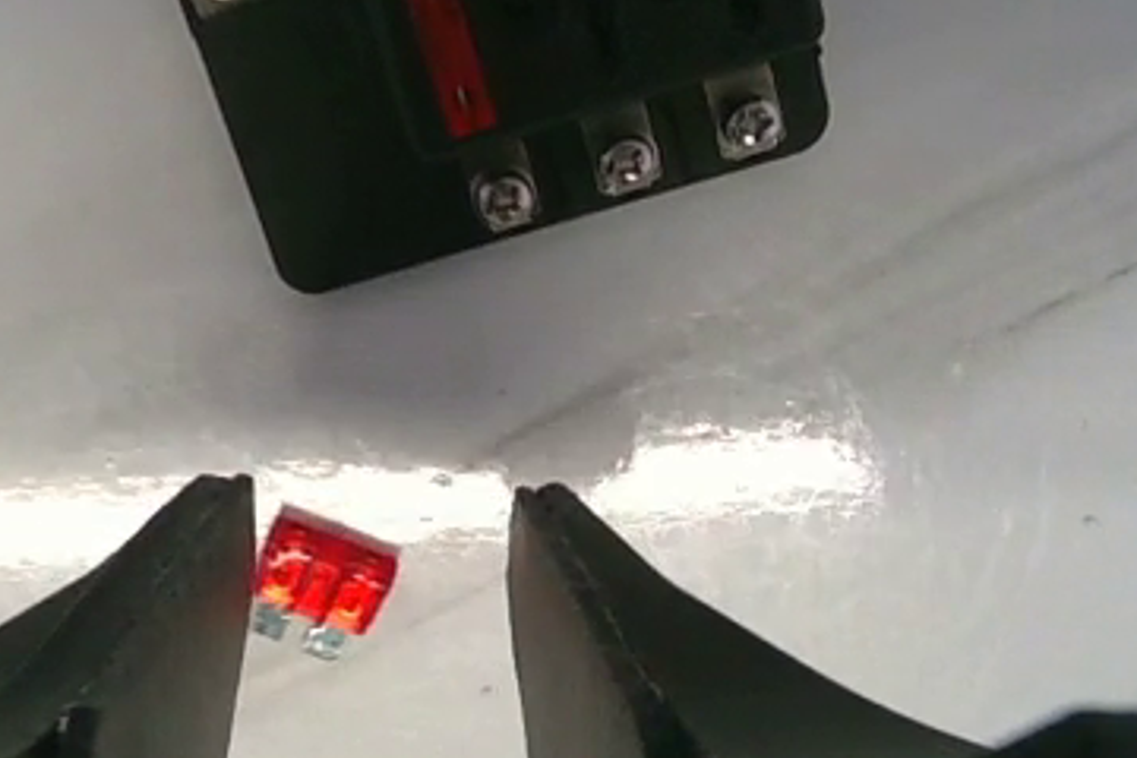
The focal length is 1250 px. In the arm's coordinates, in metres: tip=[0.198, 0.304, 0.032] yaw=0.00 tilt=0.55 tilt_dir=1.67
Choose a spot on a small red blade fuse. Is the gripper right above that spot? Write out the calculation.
Small red blade fuse: pixel (320, 573)
Where the gripper would land: (373, 435)
Offset right in the image ≈ -0.008 m
Offset up in the image ≈ -0.021 m
Image right, in the arm's axes = (cos(yaw), sin(yaw)) = (cos(0.00), sin(0.00)) = (1.000, 0.000)
Image up, in the arm's axes = (-sin(yaw), cos(yaw)) = (0.000, 1.000)
Move = offset right × image right + offset up × image up = -0.008 × (1.000, 0.000) + (-0.021) × (0.000, 1.000) = (-0.008, -0.021) m
Target = tip + move = (0.198, 0.304) + (-0.008, -0.021) = (0.190, 0.283) m
Length of the move = √((-0.008)² + (-0.021)²) = 0.022 m
Lined up (within 0.02 m)? 0.022 ≥ 0.02, so no
